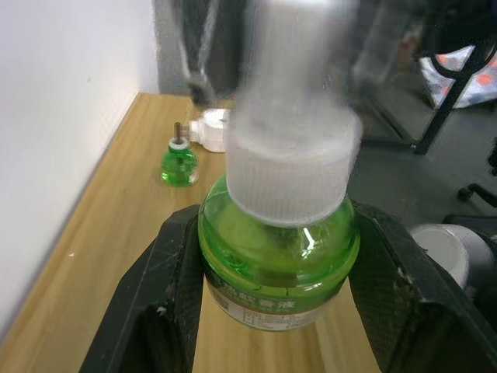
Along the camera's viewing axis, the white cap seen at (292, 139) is 5.3cm out.
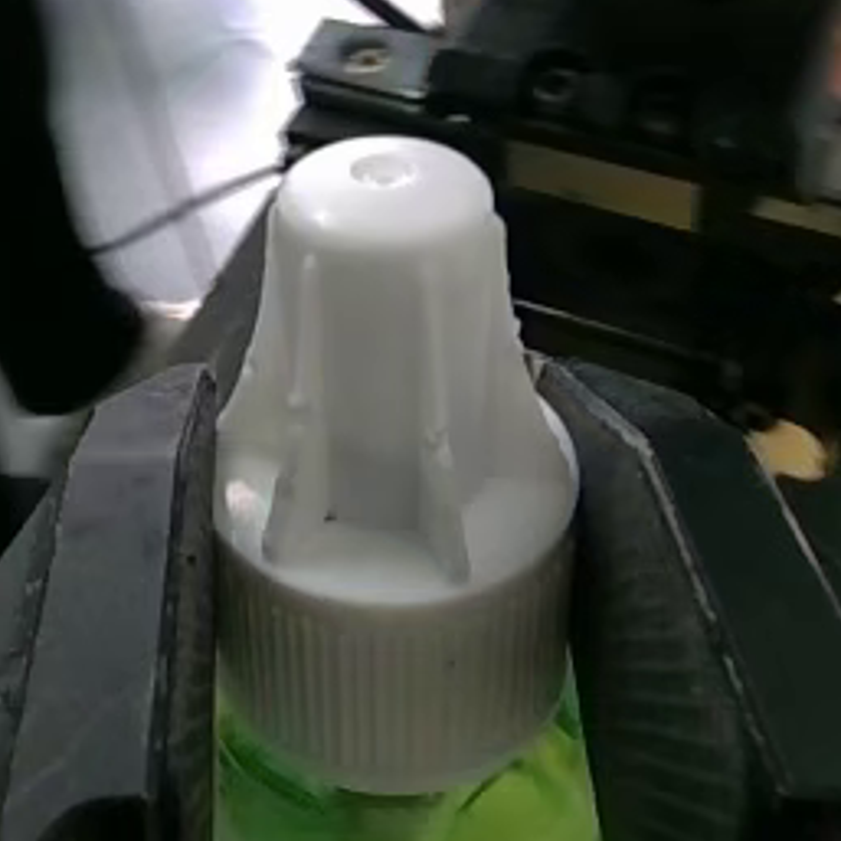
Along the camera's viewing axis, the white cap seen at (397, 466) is 8.0cm out.
